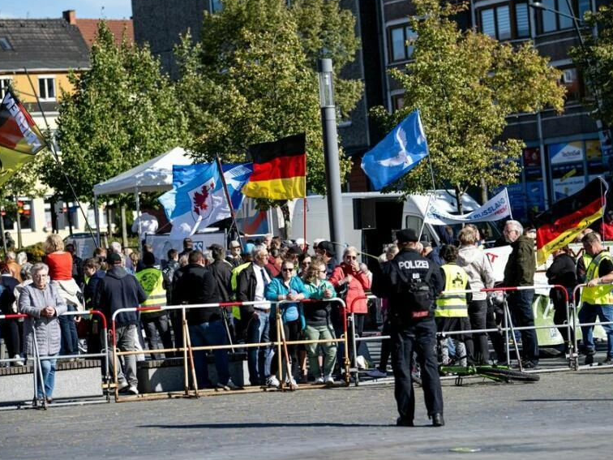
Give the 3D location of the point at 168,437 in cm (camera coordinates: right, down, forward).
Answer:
(-127, 191, 1275)

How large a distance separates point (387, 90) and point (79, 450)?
48392mm

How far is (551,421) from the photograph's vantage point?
12.6 meters

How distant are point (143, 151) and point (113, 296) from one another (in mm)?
33317

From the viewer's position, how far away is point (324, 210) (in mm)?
38378

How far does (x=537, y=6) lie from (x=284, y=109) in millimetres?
8442

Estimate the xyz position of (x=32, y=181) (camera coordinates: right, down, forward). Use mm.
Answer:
(-13806, -2447, 69563)

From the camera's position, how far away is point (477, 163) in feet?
140

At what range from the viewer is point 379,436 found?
1193 centimetres

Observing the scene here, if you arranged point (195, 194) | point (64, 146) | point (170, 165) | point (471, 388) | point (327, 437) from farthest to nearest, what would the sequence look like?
point (64, 146) > point (170, 165) > point (195, 194) > point (471, 388) > point (327, 437)

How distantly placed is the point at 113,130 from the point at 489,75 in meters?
13.7

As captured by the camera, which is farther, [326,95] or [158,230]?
[158,230]

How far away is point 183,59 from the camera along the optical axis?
206ft

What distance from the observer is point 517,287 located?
17903 millimetres

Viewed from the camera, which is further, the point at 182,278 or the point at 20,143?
the point at 20,143

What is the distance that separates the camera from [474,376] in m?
17.2

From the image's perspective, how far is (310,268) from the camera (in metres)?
17.7

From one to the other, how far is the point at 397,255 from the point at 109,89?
40789mm

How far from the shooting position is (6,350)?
19.9 meters

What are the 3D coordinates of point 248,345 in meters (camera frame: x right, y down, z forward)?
(-0.73, 1.45, 17.40)

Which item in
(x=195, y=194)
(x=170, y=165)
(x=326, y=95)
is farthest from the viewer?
(x=170, y=165)

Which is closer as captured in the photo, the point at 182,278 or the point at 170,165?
the point at 182,278

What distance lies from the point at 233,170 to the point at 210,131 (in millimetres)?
20359
